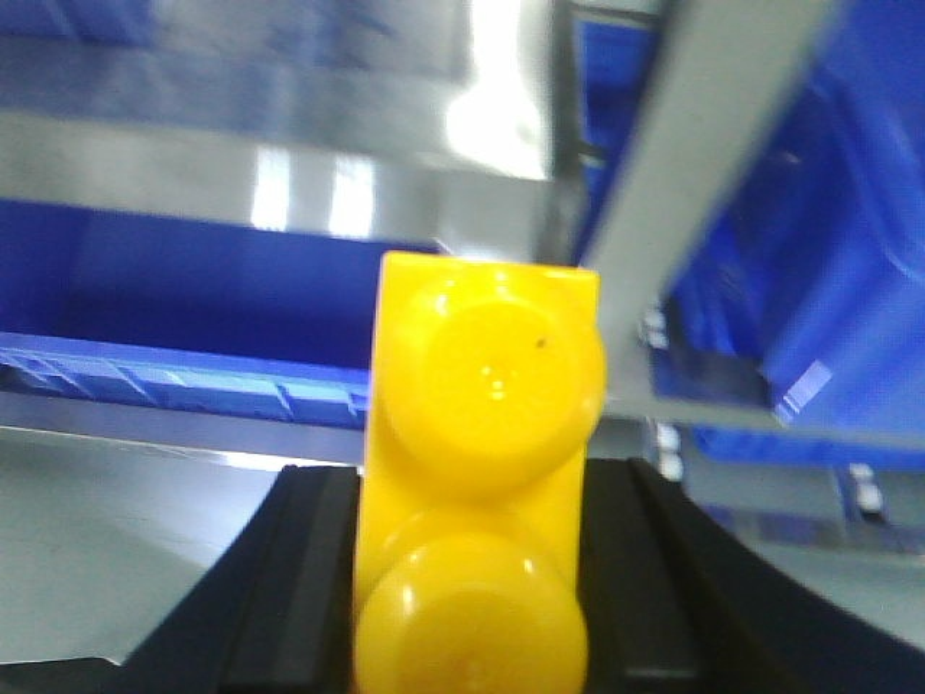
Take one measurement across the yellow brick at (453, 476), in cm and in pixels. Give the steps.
Physical span ≈ 3.0 cm
Edge pixels: (364, 472), (583, 484)
Span in the image = √((583 - 364)² + (484 - 472)²) = 219 px
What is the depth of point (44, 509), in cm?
101.6
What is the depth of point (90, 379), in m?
0.748
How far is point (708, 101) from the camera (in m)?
0.262
